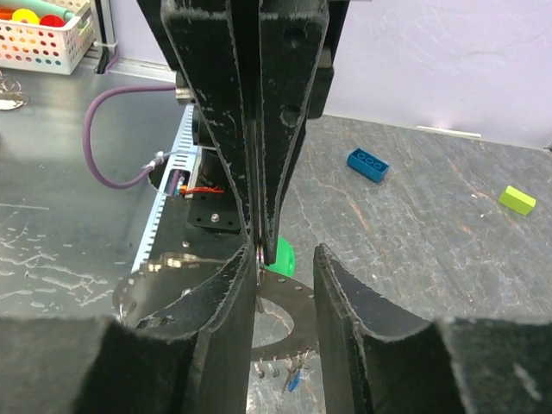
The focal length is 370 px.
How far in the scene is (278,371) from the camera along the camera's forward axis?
1.224 feet

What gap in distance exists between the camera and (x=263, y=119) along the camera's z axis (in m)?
0.145

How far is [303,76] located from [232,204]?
0.384 meters

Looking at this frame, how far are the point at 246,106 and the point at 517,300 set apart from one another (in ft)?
1.667

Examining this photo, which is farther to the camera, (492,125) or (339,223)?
(492,125)

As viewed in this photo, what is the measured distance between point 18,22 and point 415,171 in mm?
690

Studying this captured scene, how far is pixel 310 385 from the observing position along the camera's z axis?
36.9cm

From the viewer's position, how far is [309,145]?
650 mm

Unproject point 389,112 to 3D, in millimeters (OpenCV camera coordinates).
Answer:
(252, -210, 819)

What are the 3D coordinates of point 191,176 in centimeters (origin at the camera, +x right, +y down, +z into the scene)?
(-12.1, -4.4, 54.6)

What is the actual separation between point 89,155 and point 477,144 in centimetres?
71.8

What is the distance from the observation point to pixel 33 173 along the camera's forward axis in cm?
49.6

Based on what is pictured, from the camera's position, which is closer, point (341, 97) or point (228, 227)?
point (228, 227)

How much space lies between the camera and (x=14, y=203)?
45.8 cm

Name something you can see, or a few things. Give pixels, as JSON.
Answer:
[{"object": "green key", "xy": [282, 257]}]

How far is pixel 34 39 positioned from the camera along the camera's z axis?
611 mm

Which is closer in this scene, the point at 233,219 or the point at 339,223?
the point at 233,219

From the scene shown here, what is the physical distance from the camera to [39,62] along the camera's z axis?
639 mm
